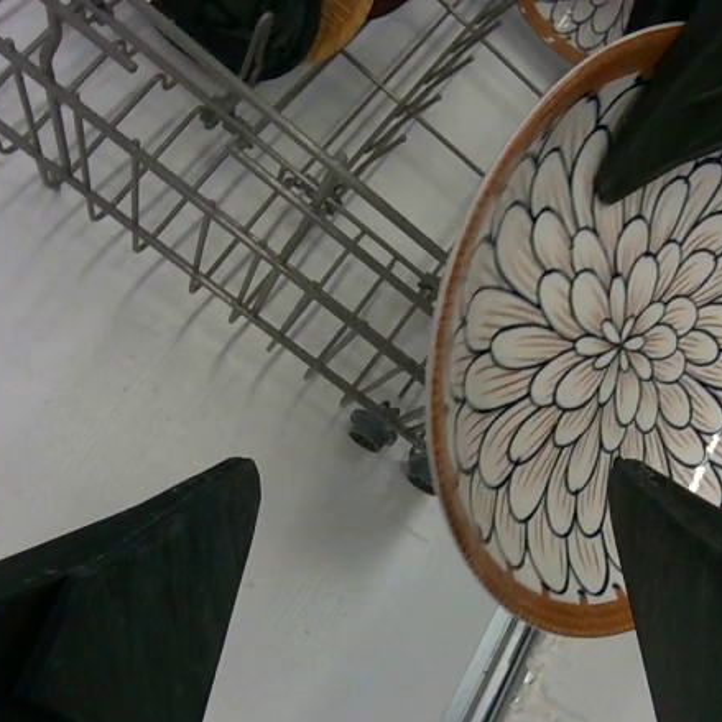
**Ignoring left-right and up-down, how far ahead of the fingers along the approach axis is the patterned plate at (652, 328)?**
0.098 m.

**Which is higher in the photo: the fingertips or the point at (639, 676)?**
The fingertips.

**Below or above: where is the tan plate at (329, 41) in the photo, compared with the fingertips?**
Above.

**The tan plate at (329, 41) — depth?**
0.398 m.

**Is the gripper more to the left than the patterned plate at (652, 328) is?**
Yes.

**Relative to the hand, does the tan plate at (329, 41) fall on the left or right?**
Left.

